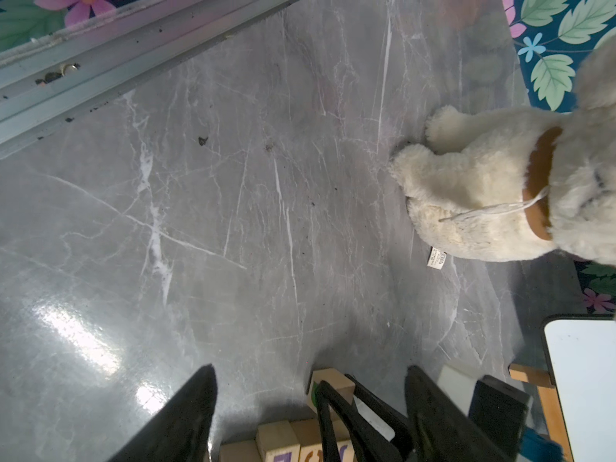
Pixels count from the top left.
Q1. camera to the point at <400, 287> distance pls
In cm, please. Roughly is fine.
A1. Depth: 29 centimetres.

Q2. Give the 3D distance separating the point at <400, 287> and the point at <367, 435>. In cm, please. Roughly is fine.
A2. I'd say 15 centimetres.

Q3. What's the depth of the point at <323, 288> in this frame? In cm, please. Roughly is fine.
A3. Roughly 25 centimetres.

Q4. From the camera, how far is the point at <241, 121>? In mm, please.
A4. I'd estimate 212 millimetres.

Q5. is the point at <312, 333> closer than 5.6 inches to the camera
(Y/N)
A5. N

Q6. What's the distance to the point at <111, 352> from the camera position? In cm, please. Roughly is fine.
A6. Looks like 18 centimetres.

